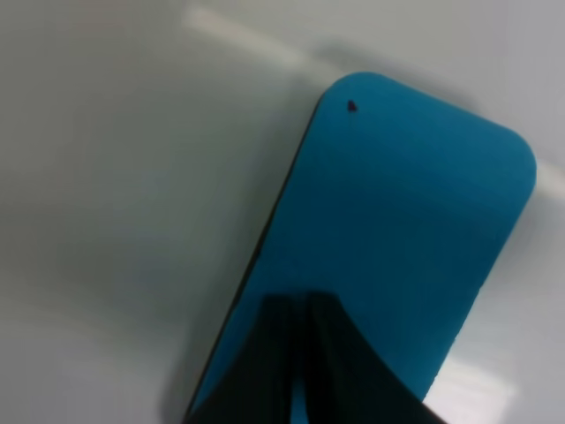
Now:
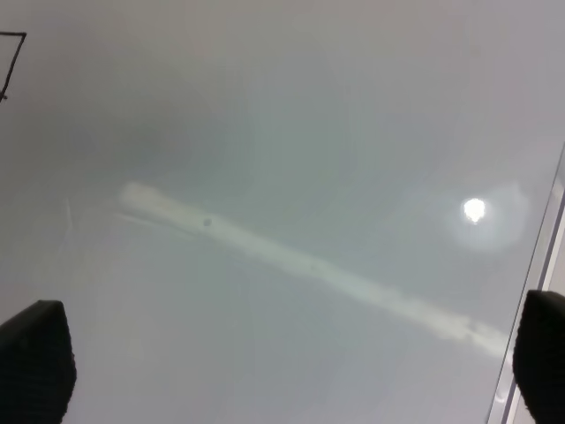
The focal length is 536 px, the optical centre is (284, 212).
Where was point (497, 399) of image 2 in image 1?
out of view
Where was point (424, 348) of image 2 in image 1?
out of view
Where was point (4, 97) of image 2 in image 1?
out of view
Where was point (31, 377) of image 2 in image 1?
on the gripper
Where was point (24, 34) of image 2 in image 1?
out of view
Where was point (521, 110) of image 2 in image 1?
out of view
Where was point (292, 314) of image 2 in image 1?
out of view
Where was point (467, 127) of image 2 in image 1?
out of view
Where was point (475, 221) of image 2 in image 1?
out of view
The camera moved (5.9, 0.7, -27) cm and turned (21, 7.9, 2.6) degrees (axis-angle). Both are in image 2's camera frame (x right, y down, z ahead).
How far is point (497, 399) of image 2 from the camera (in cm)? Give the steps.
Same point in image 1: out of view, so can't triangulate
Depth by eye: about 39.7 cm
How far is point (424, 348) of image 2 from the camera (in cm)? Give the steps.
Same point in image 1: out of view, so can't triangulate
Depth by eye: about 39.1 cm
